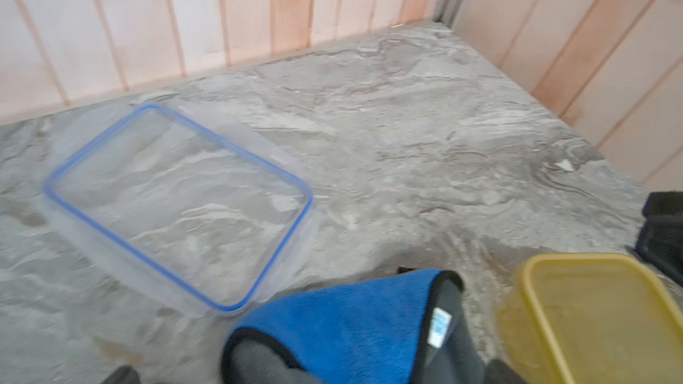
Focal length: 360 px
Nudging the blue-rimmed lid sideways with fingers on its right side in the camera's view: toward the gripper or away from the gripper?
Answer: Away from the gripper
The blue-rimmed lid lands on which side, right or left, if the image is flipped top-to-bottom?
Answer: Left
